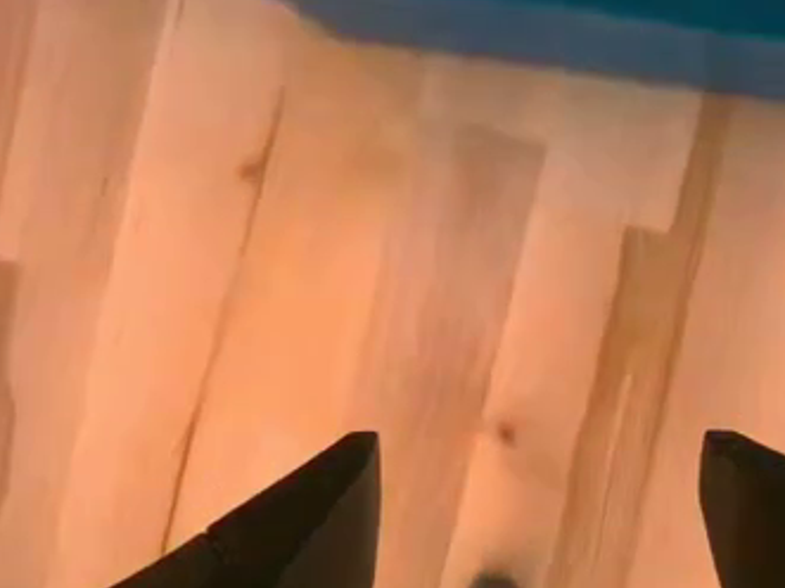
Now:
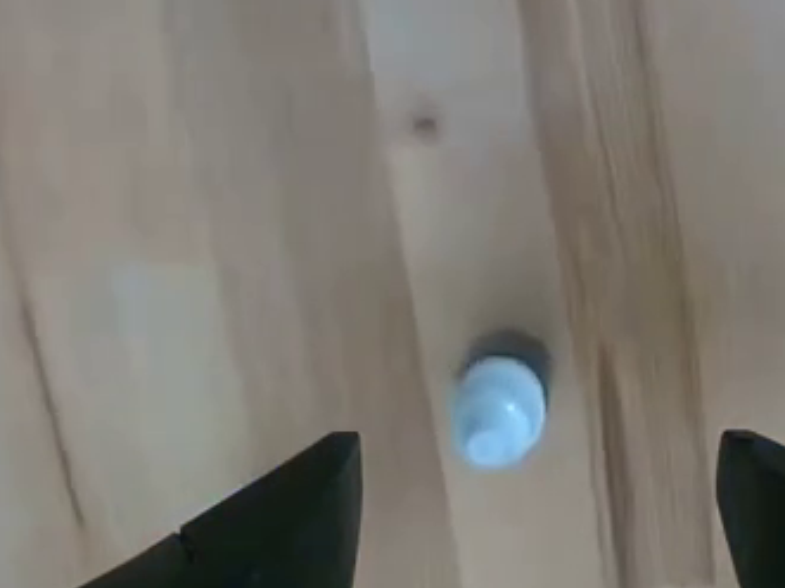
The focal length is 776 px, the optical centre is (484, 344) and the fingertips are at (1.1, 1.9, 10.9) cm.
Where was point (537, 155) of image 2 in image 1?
[566, 480]
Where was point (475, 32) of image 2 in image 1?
[560, 393]
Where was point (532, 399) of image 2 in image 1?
out of view
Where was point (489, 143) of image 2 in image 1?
[541, 461]
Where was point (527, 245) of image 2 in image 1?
[537, 533]
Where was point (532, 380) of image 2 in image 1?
out of view
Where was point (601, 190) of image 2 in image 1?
[597, 512]
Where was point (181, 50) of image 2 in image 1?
[374, 327]
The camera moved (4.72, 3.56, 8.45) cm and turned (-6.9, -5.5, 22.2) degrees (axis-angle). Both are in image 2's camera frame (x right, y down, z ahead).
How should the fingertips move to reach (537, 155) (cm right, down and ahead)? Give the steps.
In image 1: (566, 480)
Lens distortion: small
With the camera's turn undone = (566, 480) rotated by (6.9, 5.5, -22.2) degrees = (667, 334)
Parallax in y = 334 - 155 = 179 px
Pixels from centre = 334 - 344 = -10 px
Depth = (focal length * move down - pixels from centre * move ahead) / parallax = (776 * 3.56 - (-10) * 8.45) / 179 = (2762.56 - (-84.5)) / 179 = 2847.06 / 179 = 15.9 cm
Right of the camera = (x - centre x) * depth / focal length = (537 - 484) * 15.9 / 776 = 1.1 cm
Down from the camera = (y - centre y) * depth / focal length = (155 - 344) * 15.9 / 776 = -3.9 cm
Offset = (right, down, depth) - fingertips = (1.1, -3.9, 15.9) - (1.1, 1.9, 10.9) = (0.0, -5.8, 5.0) cm
Is that point where the fingertips would close? no
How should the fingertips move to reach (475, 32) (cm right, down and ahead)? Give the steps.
In image 1: (560, 393)
Lens distortion: small
With the camera's turn undone = (560, 393) rotated by (6.9, 5.5, -22.2) degrees = (630, 254)
Parallax in y = 254 - 32 = 222 px
Pixels from centre = 254 - 344 = -90 px
Depth = (focal length * move down - pixels from centre * move ahead) / parallax = (776 * 3.56 - (-90) * 8.45) / 222 = (2762.56 - (-760.5)) / 222 = 3523.06 / 222 = 15.9 cm
Right of the camera = (x - centre x) * depth / focal length = (475 - 484) * 15.9 / 776 = -0.2 cm
Down from the camera = (y - centre y) * depth / focal length = (32 - 344) * 15.9 / 776 = -6.4 cm
Offset = (right, down, depth) - fingertips = (-0.2, -6.4, 15.9) - (1.1, 1.9, 10.9) = (-1.3, -8.3, 5.0) cm
Is that point where the fingertips would close? no
